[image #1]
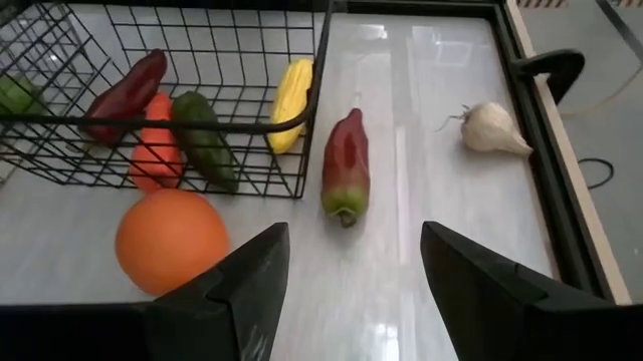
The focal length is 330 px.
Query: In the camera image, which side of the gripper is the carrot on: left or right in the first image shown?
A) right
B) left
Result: B
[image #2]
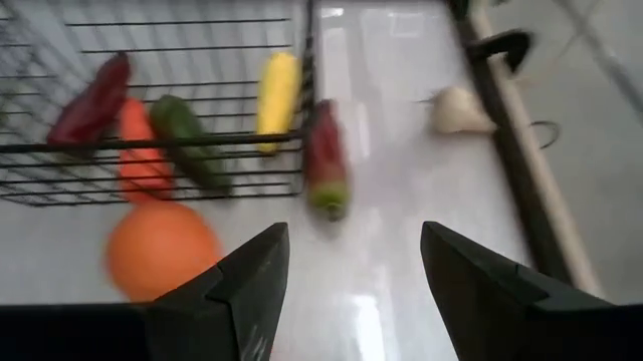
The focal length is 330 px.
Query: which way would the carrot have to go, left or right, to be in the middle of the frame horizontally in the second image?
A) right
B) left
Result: A
